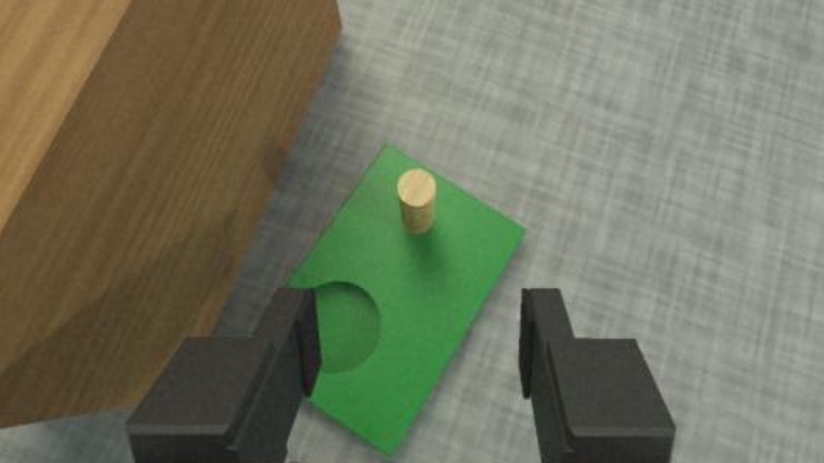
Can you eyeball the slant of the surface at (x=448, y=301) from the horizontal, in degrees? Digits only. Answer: 0
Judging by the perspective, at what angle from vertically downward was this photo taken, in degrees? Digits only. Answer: 12
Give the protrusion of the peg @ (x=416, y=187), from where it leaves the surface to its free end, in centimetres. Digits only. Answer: 4.4
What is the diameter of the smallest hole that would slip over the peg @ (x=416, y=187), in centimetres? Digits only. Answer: 1.2
